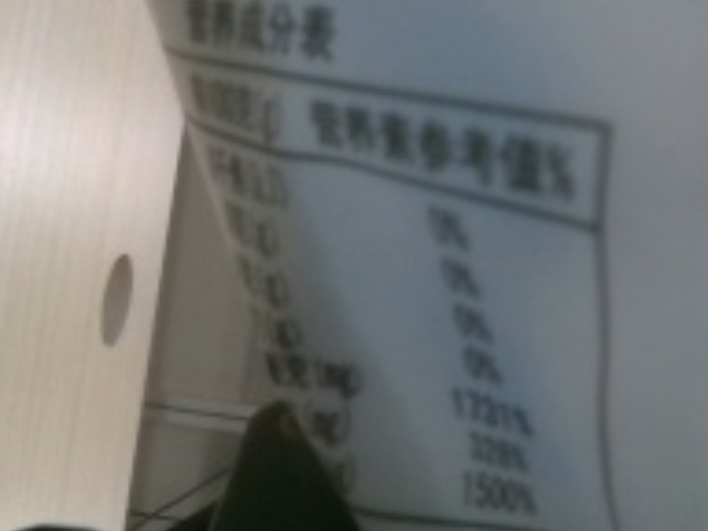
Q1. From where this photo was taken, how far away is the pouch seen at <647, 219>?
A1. The pouch seen at <647, 219> sits about 5.1 centimetres away.

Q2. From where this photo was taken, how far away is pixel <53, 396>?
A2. Pixel <53, 396> sits about 34.9 centimetres away.

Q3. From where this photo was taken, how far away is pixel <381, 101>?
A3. Pixel <381, 101> sits about 5.6 centimetres away.

